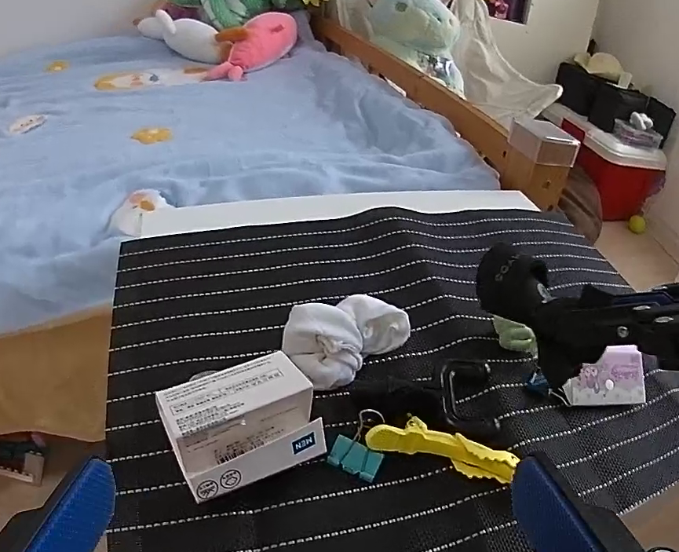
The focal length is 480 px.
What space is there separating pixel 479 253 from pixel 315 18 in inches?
46.82

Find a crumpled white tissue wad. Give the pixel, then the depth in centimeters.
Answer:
[341,338], 26.1 centimeters

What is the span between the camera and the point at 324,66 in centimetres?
101.2

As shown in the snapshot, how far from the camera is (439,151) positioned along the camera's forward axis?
0.607m

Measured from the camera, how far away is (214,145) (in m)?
0.686

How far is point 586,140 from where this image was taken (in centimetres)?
142.9

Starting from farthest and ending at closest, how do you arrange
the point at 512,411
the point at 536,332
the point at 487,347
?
1. the point at 487,347
2. the point at 512,411
3. the point at 536,332

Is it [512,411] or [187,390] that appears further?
[512,411]

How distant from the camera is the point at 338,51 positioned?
1161 mm

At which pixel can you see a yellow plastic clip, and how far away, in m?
(443, 451), 0.227 m

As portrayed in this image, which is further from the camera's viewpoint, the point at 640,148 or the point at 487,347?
the point at 640,148

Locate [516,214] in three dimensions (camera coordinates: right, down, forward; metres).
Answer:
(0.177, -0.064, 0.458)

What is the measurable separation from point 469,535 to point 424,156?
0.487m

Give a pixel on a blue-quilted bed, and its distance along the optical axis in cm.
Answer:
[58,165], 61.9 cm

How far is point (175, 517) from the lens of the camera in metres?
0.196

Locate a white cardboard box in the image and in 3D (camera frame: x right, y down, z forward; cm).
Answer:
(239,424), at (-4.2, 6.3, 19.5)

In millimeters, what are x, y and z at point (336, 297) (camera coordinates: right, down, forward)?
(-2, 15, 333)

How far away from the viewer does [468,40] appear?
1.359 metres

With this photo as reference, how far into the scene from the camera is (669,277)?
1.350 meters

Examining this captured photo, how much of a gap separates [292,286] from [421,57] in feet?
3.315

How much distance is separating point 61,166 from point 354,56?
0.726 meters
